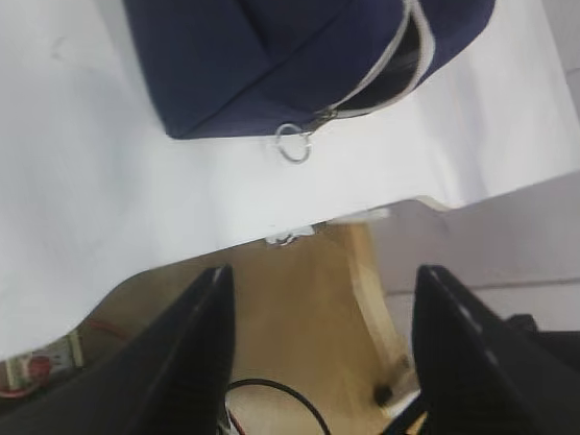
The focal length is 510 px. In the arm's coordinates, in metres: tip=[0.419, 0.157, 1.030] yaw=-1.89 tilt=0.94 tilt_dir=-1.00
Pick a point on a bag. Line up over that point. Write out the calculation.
Bag: at (261, 30)
Where the gripper would land: (37, 318)
Error right in the image ~ 0.067 m
Error up in the image ~ 0.165 m
Image right, in the arm's axes = (cos(yaw), sin(yaw)) = (cos(-1.89), sin(-1.89)) = (-0.314, -0.949)
Image up, in the arm's axes = (-sin(yaw), cos(yaw)) = (0.949, -0.314)
Move = error right * image right + error up * image up = 0.067 * (-0.314, -0.949) + 0.165 * (0.949, -0.314) = (0.136, -0.115) m
Goal = tip + move = (0.419, 0.157) + (0.136, -0.115) = (0.555, 0.042) m
Length of the move = sqrt(0.136**2 + (-0.115)**2) = 0.178 m
Already lined up (within 0.02 m)? 0.178 >= 0.02, so no
